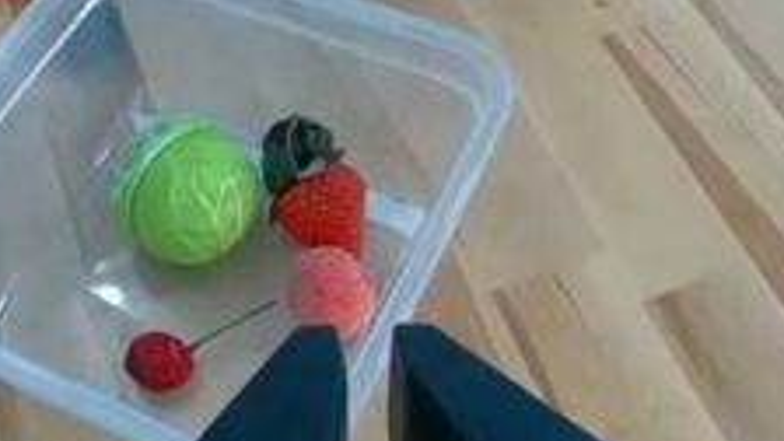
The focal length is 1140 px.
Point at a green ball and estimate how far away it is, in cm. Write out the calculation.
Location: (187, 180)
Edges: (189, 120), (189, 264)
Span in the image = 264 − 120 = 144 px
Real span ≈ 5.0 cm
Distance from the camera = focal length × real span ÷ span in the image = 1140 × 5.0 ÷ 144 = 39.6 cm
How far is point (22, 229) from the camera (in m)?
0.439
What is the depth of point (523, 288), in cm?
40.0
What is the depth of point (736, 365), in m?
0.377
